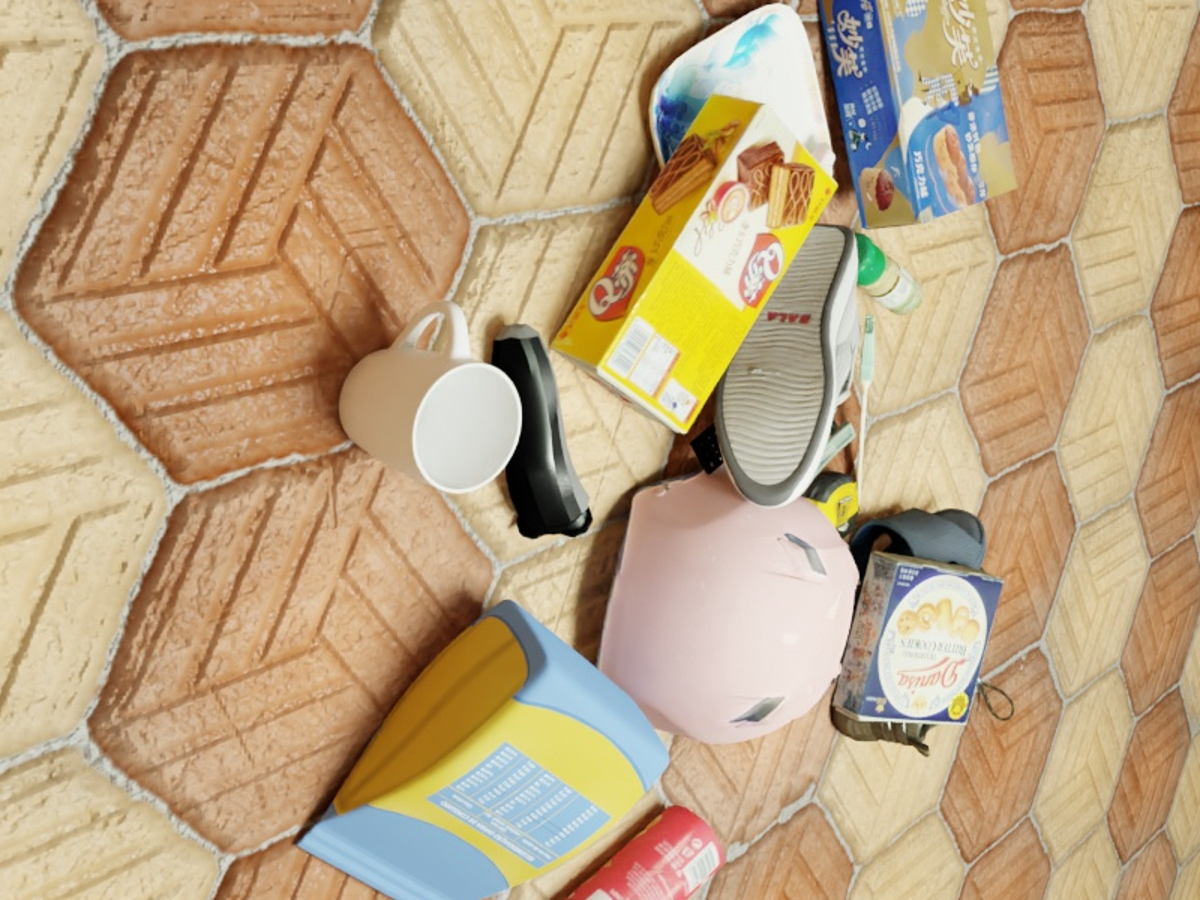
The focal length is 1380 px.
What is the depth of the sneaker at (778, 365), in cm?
113.4
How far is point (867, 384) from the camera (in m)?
1.244
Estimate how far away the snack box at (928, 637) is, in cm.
125.4
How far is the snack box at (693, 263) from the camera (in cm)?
102.3
